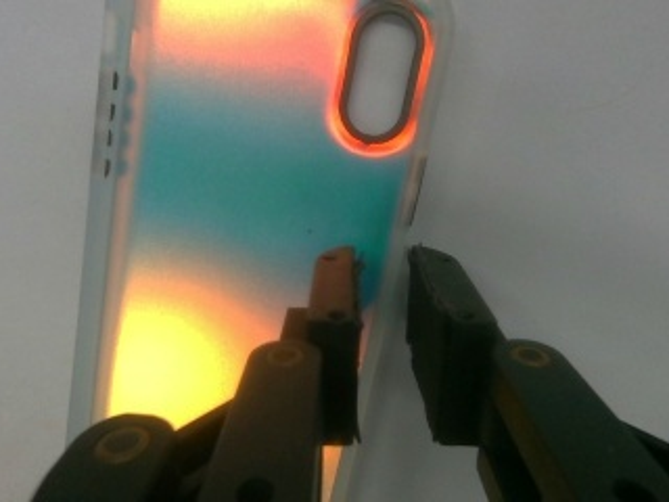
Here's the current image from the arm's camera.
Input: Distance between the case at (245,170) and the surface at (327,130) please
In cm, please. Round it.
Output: 2 cm
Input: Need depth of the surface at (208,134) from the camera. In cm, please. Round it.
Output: 12 cm
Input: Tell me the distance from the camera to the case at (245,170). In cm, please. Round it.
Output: 12 cm
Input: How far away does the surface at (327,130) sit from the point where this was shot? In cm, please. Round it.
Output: 11 cm
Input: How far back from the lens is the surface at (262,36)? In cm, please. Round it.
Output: 11 cm
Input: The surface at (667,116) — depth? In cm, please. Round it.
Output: 10 cm
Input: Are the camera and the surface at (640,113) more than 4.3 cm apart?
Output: yes
